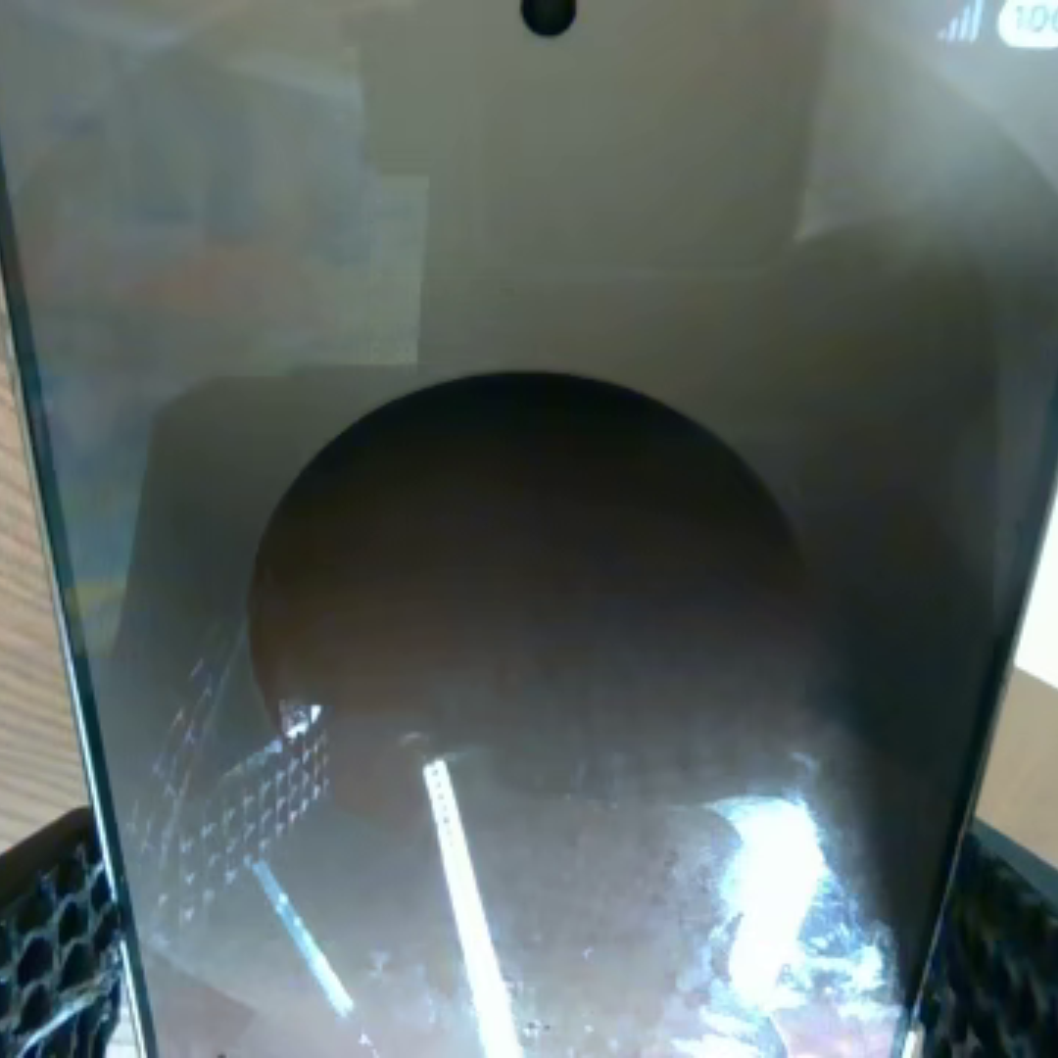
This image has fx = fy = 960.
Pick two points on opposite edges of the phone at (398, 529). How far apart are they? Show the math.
Physical span ≈ 8.2 cm
Endpoints: (45, 529), (1041, 529)
Span in the image = 1041 - 45 = 996 px
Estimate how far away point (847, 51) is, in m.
0.064
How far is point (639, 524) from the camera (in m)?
0.078
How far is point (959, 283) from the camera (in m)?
0.070
